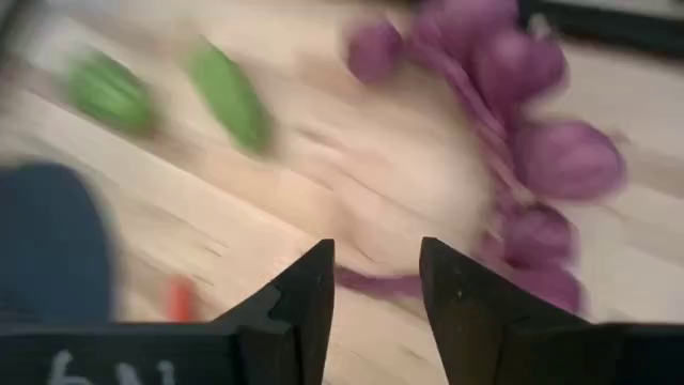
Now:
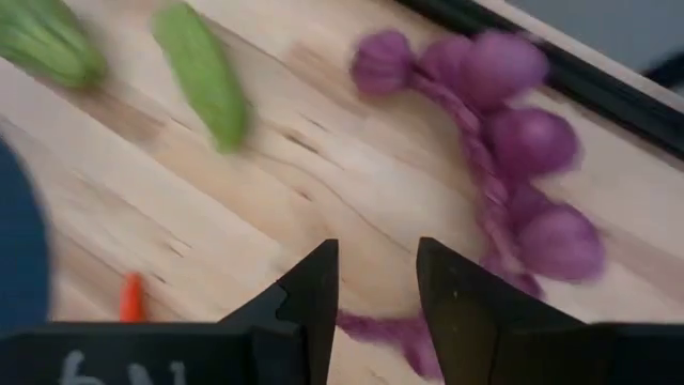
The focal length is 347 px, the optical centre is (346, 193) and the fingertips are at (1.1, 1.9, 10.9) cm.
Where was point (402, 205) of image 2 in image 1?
[414, 176]
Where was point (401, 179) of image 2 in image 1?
[410, 152]
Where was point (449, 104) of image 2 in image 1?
[438, 66]
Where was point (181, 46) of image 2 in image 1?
[209, 78]
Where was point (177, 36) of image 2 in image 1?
[205, 71]
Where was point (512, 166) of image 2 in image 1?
[500, 96]
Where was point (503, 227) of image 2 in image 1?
[508, 163]
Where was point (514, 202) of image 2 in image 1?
[515, 136]
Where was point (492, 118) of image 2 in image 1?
[476, 61]
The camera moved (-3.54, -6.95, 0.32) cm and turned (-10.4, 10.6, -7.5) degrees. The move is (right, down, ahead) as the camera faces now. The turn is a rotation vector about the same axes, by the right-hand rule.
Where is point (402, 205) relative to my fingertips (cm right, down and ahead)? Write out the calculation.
Match in image 1: (414, 176)
Lens distortion: small
With the camera's turn undone = (414, 176) rotated by (10.4, -10.6, 7.5) degrees = (356, 118)
Disparity in y = 118 - 205 = -87 px
Pixels from centre = 118 - 193 = -75 px
Depth = (focal length * move down - pixels from centre * move ahead) / disparity = (347 * (-6.95) - (-75) * 0.32) / (-87) = (-2411.65 - (-24)) / (-87) = -2387.65 / (-87) = 27.4 cm
Right of the camera = (x - centre x) * depth / focal length = (402 - 346) * 27.4 / 347 = 4.4 cm
Down from the camera = (y - centre y) * depth / focal length = (205 - 193) * 27.4 / 347 = 0.9 cm
From the fingertips = (right, down, depth) - fingertips = (4.4, 0.9, 27.4) - (1.1, 1.9, 10.9) = (3.3, -1.0, 16.5) cm
Would closing now pinch that exact spot? no
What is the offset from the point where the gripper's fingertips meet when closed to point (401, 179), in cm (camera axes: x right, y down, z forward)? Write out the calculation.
Match in image 1: (410, 152)
Lens distortion: small
With the camera's turn undone = (410, 152) rotated by (10.4, -10.6, 7.5) degrees = (355, 92)
Disparity in y = 92 - 179 = -87 px
Pixels from centre = 92 - 193 = -101 px
Depth = (focal length * move down - pixels from centre * move ahead) / disparity = (347 * (-6.95) - (-101) * 0.32) / (-87) = (-2411.65 - (-32.32)) / (-87) = -2379.33 / (-87) = 27.3 cm
Right of the camera = (x - centre x) * depth / focal length = (401 - 346) * 27.3 / 347 = 4.3 cm
Down from the camera = (y - centre y) * depth / focal length = (179 - 193) * 27.3 / 347 = -1.1 cm
From the fingertips = (right, down, depth) - fingertips = (4.3, -1.1, 27.3) - (1.1, 1.9, 10.9) = (3.2, -3.0, 16.4) cm
Would closing now pinch that exact spot? no
